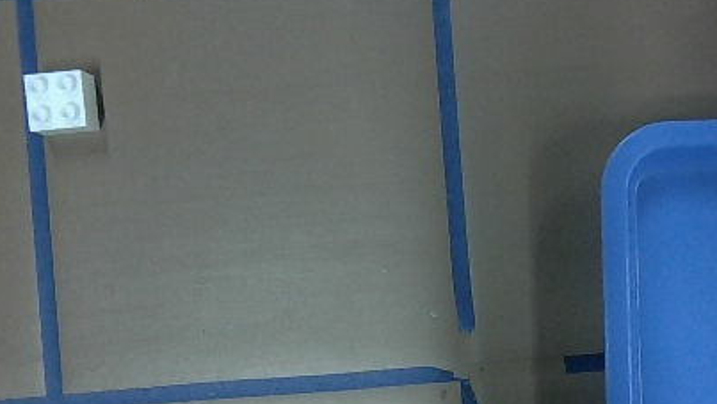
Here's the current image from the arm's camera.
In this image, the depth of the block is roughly 18.3 inches.
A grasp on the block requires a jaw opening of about 1.5 inches.
